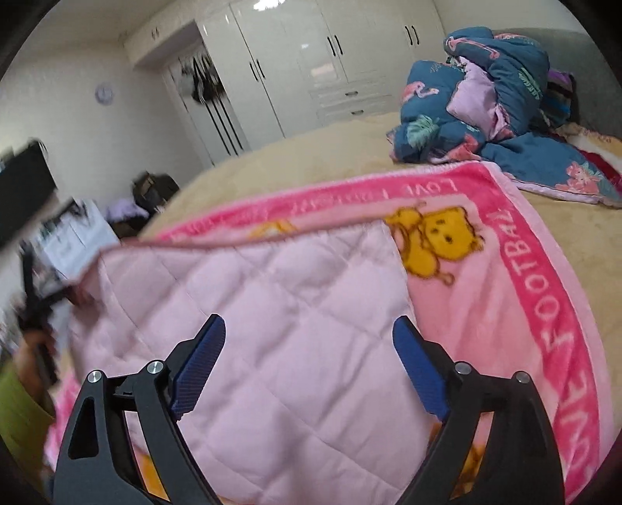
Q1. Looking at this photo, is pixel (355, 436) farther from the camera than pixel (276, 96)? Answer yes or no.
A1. no

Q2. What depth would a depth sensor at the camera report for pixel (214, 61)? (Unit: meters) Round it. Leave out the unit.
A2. 1.7

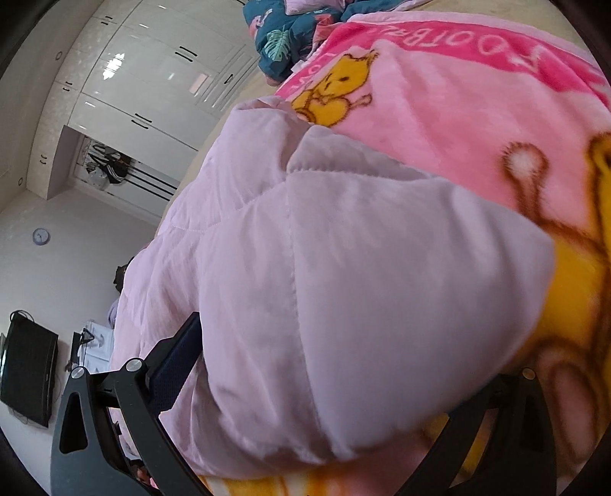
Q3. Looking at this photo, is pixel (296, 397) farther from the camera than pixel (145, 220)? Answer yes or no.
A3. no

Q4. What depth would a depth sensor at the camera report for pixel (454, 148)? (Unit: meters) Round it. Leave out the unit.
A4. 0.1

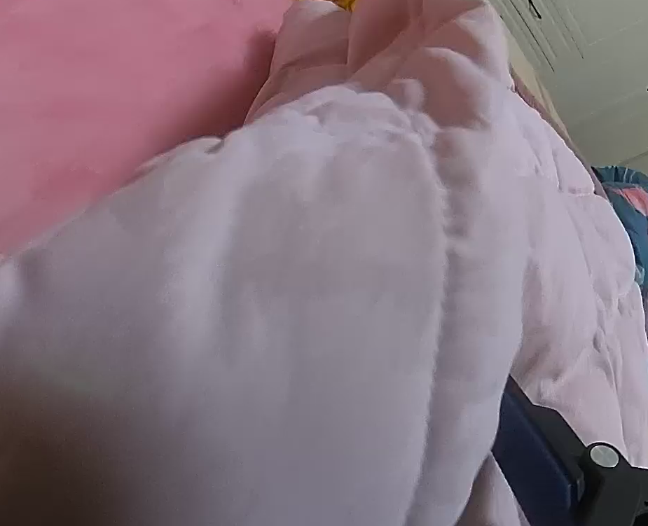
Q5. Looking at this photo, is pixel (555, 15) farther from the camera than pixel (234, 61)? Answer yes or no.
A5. yes

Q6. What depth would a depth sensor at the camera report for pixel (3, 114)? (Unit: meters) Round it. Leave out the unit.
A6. 0.1

